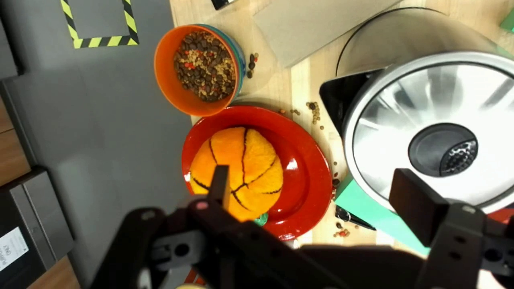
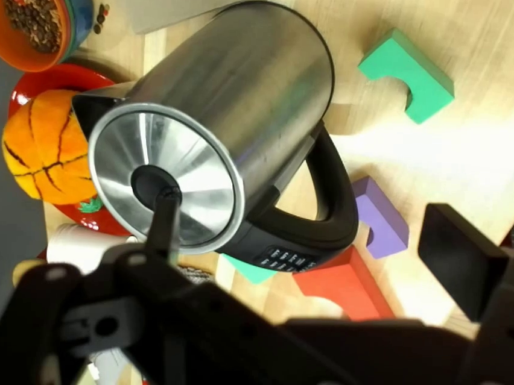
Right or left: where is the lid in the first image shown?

right

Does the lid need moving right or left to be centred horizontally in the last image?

right

